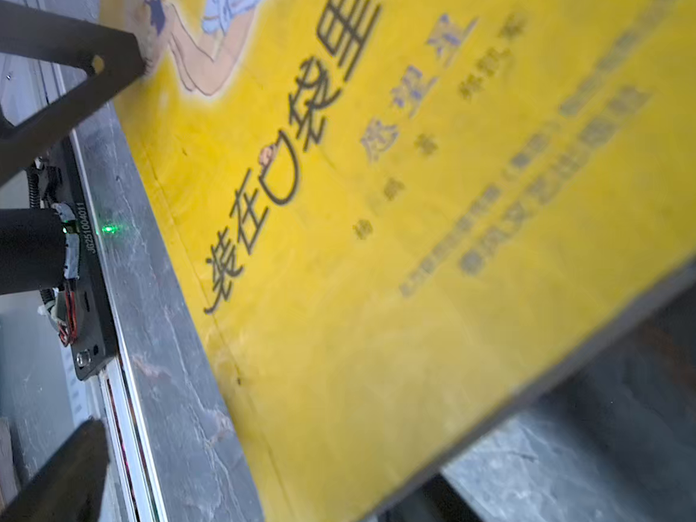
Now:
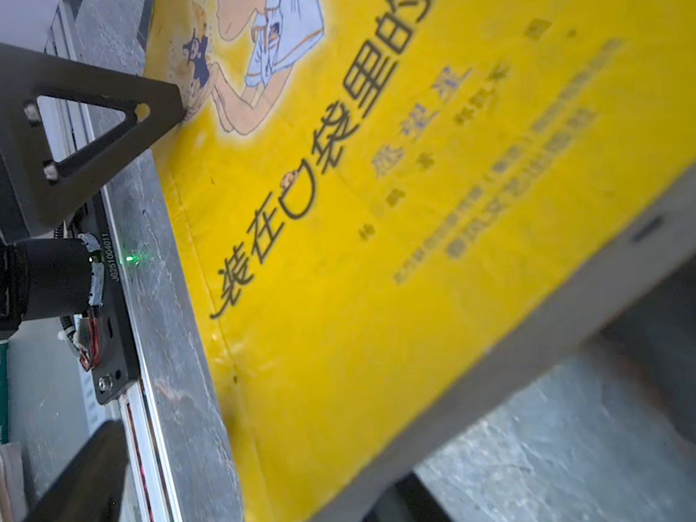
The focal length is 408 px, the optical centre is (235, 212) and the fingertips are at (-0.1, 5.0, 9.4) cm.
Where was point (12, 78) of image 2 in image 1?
out of view
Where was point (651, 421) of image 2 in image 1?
[685, 405]
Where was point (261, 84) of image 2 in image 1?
[220, 31]
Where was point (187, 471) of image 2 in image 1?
[165, 449]
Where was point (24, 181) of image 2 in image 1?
out of view
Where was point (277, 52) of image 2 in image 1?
out of view
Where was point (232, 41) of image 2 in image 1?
out of view
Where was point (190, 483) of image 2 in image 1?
[168, 461]
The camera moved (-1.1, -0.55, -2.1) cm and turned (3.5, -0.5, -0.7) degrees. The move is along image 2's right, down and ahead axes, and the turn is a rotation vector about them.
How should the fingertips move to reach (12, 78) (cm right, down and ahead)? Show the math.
In image 1: out of view, so can't triangulate
Estimated depth ≈ 14.7 cm
Right of the camera ≈ -8.1 cm
Down from the camera ≈ -4.5 cm
From the fingertips = (right, down, depth) − fingertips = (-8.1, -4.5, 14.7) − (-0.1, 5.0, 9.4) = (-8.0, -9.5, 5.3) cm
Is that point where the fingertips would close? no
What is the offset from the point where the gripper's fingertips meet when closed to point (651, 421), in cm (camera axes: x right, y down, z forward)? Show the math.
In image 1: (685, 405)
Lens distortion: small
Without the rotation = (685, 405) rotated by (-3.5, 0.5, 0.7) degrees = (705, 444)
Disparity in x = 705 − 651 = 54 px
Pixels from centre = 705 − 235 = 470 px
Depth = (focal length × move right − pixels from centre × move ahead) / disparity = (408 × (-1.1) − 470 × (-2.1)) / 54 = (-448.8 − (-987)) / 54 = 538.2 / 54 = 10.0 cm
Right of the camera ≈ 10.2 cm
Down from the camera ≈ 4.8 cm
From the fingertips = (right, down, depth) − fingertips = (10.2, 4.8, 10.0) − (-0.1, 5.0, 9.4) = (10.3, -0.2, 0.6) cm
Is that point where the fingertips would close? no
